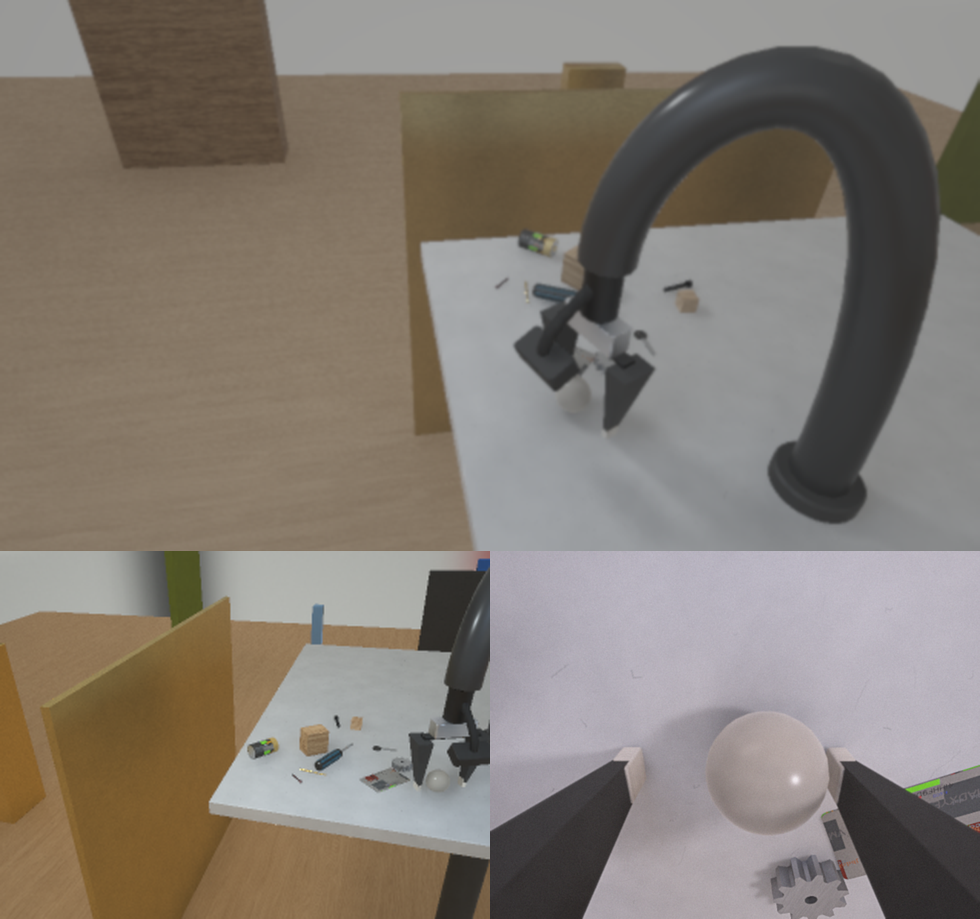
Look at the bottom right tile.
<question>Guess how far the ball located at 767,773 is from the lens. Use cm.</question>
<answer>7.4 cm</answer>
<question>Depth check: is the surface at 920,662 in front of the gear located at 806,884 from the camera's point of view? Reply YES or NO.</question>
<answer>YES</answer>
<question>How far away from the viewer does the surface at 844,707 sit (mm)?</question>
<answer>107 mm</answer>
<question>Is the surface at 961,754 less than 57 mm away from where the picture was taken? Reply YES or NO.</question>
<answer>NO</answer>
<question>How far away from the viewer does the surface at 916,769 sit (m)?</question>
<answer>0.120 m</answer>
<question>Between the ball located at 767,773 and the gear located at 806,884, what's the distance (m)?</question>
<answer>0.097 m</answer>
